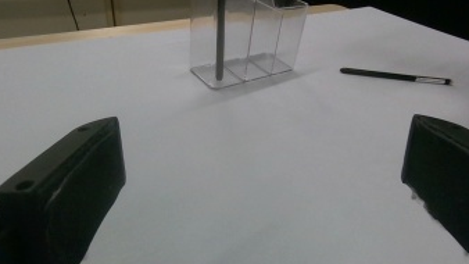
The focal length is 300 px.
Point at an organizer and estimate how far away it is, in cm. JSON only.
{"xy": [264, 14], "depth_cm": 31.5}
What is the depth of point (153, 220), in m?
0.194
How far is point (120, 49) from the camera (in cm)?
39.6
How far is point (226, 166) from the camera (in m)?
0.241
